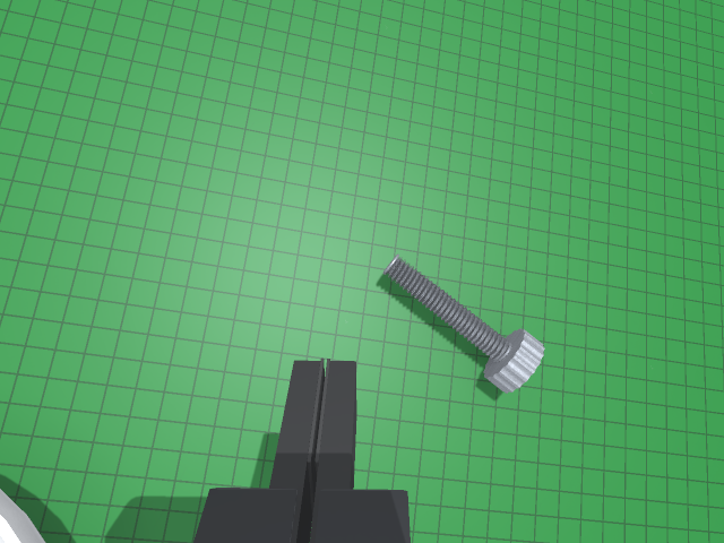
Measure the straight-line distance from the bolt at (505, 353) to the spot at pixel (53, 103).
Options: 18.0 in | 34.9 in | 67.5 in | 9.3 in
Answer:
9.3 in
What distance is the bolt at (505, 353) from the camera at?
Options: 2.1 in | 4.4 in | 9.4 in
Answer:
9.4 in
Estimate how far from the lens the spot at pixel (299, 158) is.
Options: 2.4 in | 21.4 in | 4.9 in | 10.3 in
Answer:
10.3 in
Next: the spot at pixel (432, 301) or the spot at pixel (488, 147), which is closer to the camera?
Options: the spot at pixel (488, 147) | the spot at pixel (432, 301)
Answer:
the spot at pixel (432, 301)
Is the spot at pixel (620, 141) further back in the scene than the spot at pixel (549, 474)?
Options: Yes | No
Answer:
Yes
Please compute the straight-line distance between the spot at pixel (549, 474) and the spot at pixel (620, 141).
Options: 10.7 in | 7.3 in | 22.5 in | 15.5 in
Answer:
7.3 in
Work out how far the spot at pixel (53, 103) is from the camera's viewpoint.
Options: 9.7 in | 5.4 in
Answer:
9.7 in
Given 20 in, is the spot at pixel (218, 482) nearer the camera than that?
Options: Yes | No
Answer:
Yes
